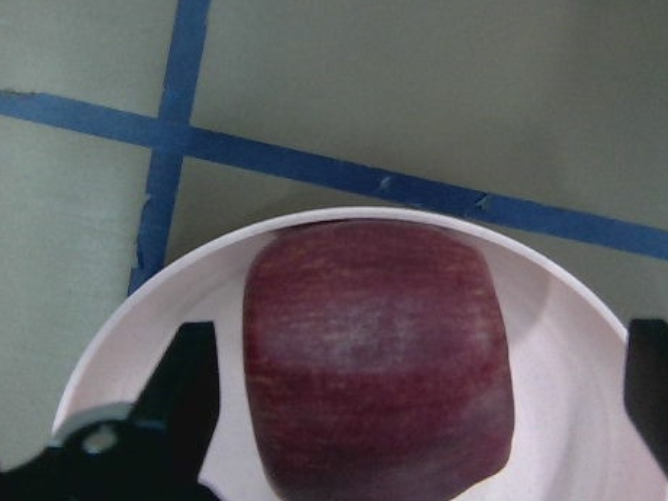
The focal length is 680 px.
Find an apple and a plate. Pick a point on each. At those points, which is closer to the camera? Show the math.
Apple: at (379, 389), depth ≈ 15.0 cm
Plate: at (583, 469), depth ≈ 23.5 cm
Compare the depths: 15.0 < 23.5
Answer: apple
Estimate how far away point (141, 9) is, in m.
0.20
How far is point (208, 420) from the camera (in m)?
0.14
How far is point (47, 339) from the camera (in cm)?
22.9
